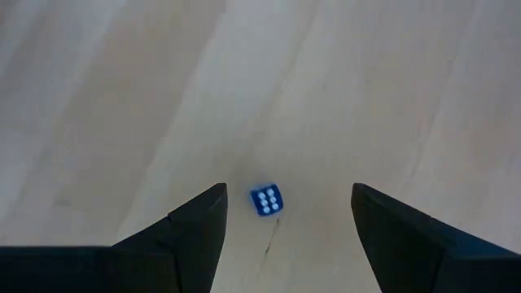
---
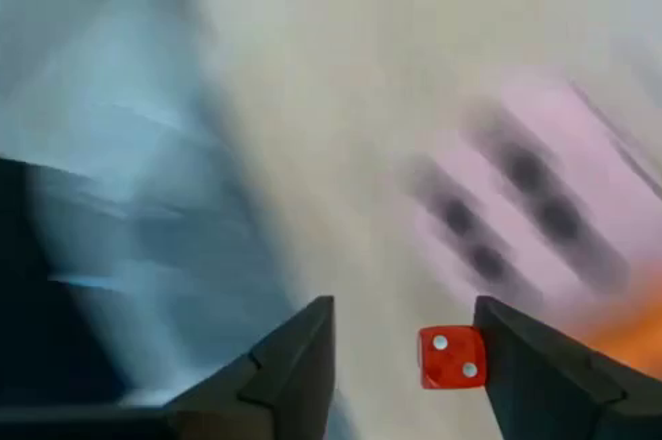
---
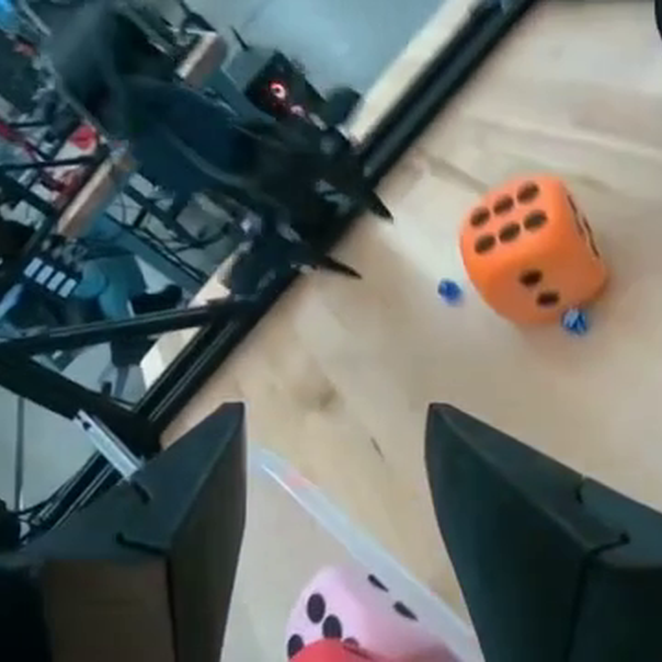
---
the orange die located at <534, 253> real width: 0.091 m
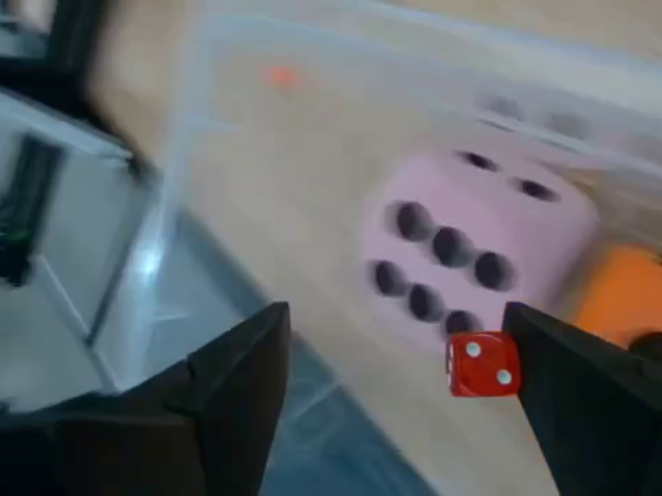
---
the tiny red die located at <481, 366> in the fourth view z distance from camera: 0.095 m
